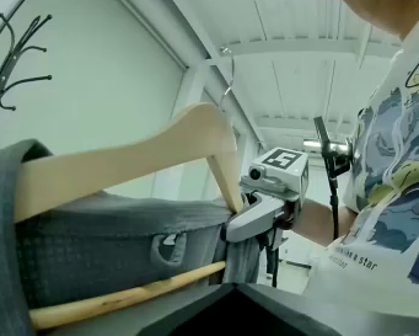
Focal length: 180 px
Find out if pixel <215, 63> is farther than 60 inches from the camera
Yes
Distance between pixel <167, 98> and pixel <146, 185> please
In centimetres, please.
82.9 centimetres
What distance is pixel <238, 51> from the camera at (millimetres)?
1770 millimetres
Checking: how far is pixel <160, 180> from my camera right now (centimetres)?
169.3 centimetres
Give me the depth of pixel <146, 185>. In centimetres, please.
164.4 centimetres
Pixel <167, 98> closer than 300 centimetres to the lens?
Yes
